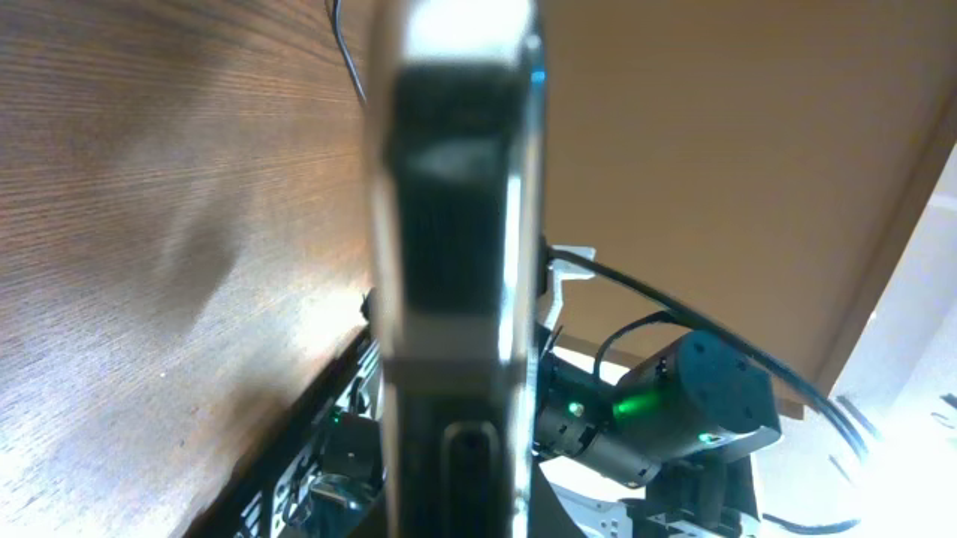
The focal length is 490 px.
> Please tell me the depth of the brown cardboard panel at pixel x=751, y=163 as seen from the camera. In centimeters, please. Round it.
82 cm
